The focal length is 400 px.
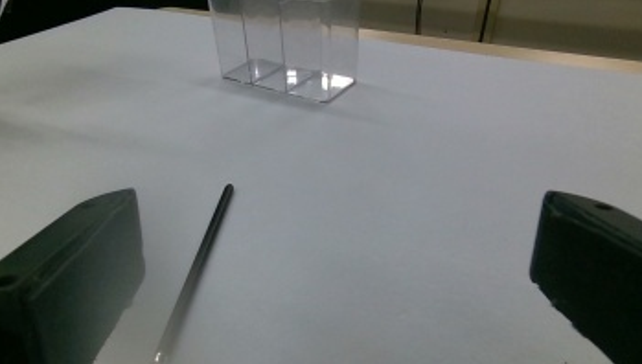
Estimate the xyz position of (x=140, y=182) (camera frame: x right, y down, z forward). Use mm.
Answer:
(-120, 1, 260)

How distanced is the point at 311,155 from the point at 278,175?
3.2 centimetres

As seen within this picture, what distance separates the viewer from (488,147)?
28.3 cm

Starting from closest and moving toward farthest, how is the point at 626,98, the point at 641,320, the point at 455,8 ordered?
1. the point at 641,320
2. the point at 626,98
3. the point at 455,8

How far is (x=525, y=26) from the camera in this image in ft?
4.445

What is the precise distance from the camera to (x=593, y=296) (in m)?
0.073

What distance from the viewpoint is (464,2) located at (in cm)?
139.0

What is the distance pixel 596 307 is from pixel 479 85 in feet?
1.063

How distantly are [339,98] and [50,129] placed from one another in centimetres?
24.7

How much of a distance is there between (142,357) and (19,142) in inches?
9.58

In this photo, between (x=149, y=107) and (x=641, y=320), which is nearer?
(x=641, y=320)

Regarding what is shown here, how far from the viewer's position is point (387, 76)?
0.387 metres

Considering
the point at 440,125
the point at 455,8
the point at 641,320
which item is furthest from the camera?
the point at 455,8

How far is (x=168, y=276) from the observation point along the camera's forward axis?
19.7 centimetres

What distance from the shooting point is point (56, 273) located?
59 millimetres

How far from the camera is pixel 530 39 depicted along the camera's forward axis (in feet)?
4.493

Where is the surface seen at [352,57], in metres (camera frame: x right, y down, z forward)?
(0.027, -0.110, 0.352)

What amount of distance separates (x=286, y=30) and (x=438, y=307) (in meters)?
0.241

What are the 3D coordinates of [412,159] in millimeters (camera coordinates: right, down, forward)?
(62, -16, 274)

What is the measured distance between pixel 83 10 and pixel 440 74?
36.18 inches

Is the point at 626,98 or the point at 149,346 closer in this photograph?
the point at 149,346

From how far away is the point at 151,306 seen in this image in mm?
184
